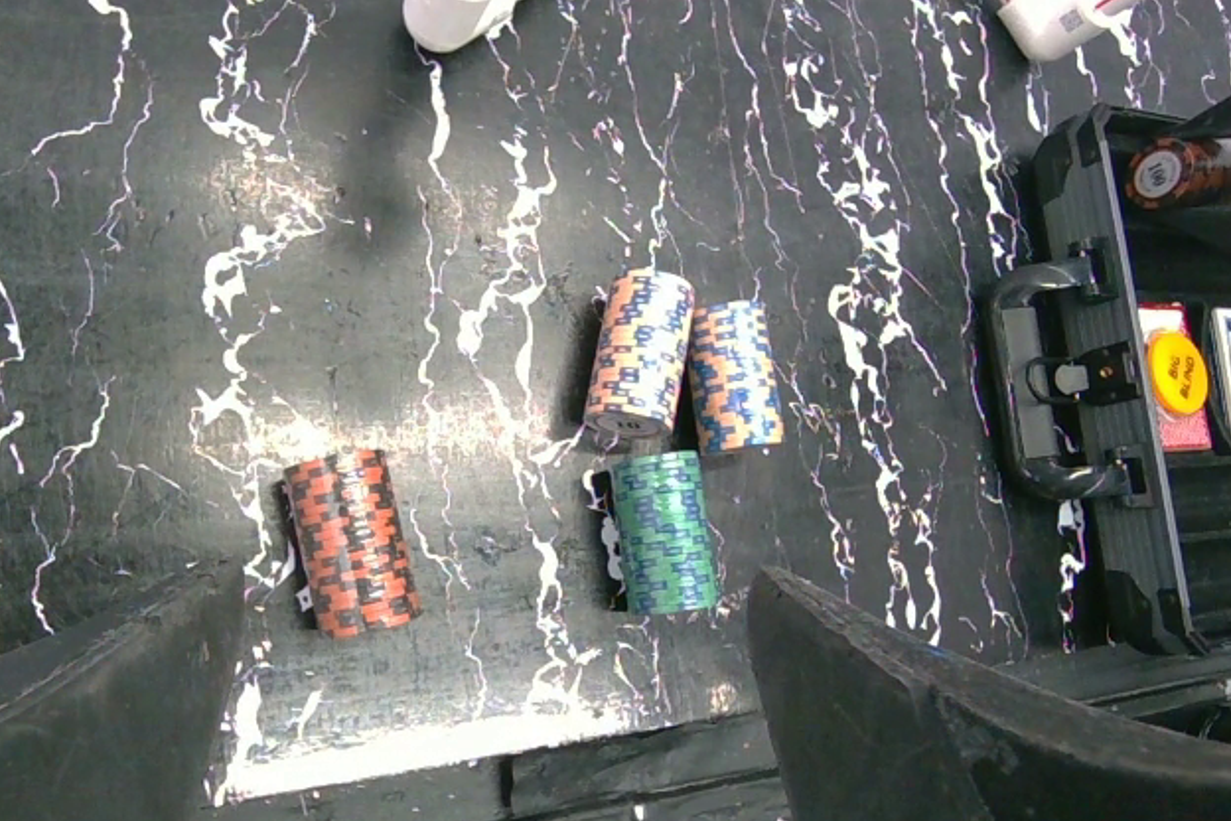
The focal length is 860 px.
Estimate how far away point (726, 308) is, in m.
0.389
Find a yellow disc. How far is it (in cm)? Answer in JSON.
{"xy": [1180, 377], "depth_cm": 49.3}
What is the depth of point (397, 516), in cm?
33.0
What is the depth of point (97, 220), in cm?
33.1
